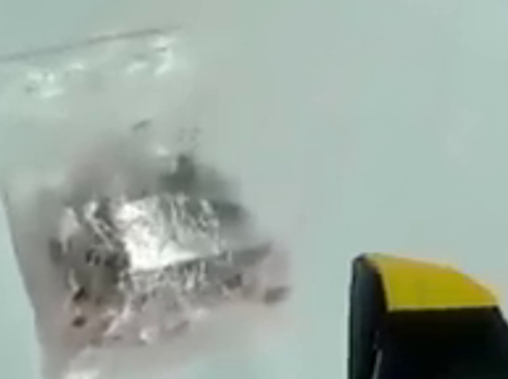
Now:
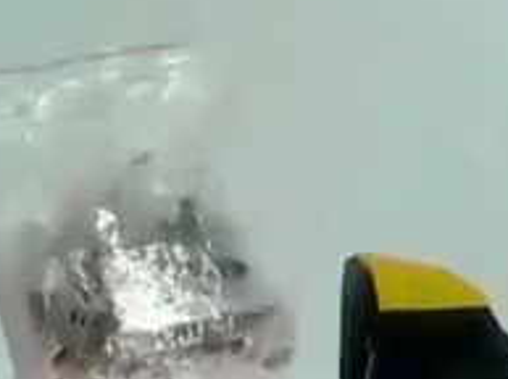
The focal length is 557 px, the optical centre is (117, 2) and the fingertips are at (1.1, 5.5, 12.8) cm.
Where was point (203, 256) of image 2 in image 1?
[202, 202]
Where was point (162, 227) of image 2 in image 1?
[164, 180]
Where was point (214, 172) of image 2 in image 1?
[207, 133]
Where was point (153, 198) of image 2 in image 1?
[155, 158]
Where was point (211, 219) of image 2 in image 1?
[207, 174]
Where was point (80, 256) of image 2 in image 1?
[92, 208]
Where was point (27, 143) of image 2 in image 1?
[38, 116]
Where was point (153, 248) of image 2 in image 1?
[157, 198]
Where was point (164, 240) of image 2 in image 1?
[166, 191]
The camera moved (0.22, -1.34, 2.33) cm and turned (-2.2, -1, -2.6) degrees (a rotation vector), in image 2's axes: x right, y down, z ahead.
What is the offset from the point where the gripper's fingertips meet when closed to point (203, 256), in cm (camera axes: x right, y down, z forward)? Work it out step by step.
Same point in image 1: (202, 202)
Lens distortion: too large to triangulate
Estimated depth ≈ 13.6 cm
Right of the camera ≈ 2.3 cm
Down from the camera ≈ 6.8 cm
Offset = (right, down, depth) - fingertips = (2.3, 6.8, 13.6) - (1.1, 5.5, 12.8) = (1.2, 1.3, 0.8) cm
Between the fingers? maybe
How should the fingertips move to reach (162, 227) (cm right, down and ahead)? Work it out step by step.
Same point in image 1: (164, 180)
Lens distortion: too large to triangulate
Estimated depth ≈ 14.8 cm
Right of the camera ≈ 1.3 cm
Down from the camera ≈ 6.4 cm
Offset = (right, down, depth) - fingertips = (1.3, 6.4, 14.8) - (1.1, 5.5, 12.8) = (0.2, 0.9, 2.0) cm
Between the fingers? no
